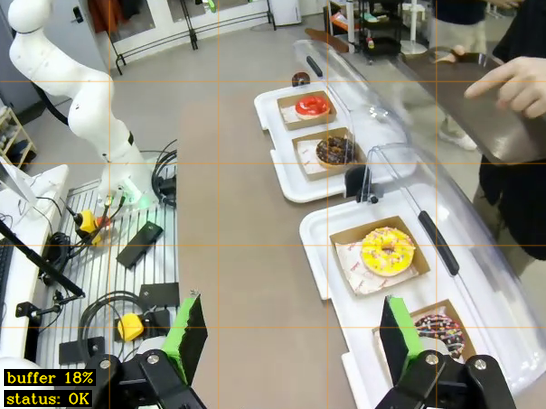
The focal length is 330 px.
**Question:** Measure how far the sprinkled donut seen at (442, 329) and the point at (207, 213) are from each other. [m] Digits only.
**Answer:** 0.52

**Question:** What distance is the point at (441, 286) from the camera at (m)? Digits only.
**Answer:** 0.51

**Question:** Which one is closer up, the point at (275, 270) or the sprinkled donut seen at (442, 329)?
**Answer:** sprinkled donut seen at (442, 329)

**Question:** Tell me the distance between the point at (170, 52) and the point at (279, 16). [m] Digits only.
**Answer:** 1.46

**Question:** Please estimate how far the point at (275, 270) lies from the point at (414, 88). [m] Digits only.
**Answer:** 2.44

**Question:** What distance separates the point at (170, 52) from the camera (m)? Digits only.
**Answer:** 3.79

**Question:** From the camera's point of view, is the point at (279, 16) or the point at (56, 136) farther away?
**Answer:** point at (279, 16)

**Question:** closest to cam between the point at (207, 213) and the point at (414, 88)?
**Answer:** point at (207, 213)

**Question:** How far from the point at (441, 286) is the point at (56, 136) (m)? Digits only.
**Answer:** 3.70

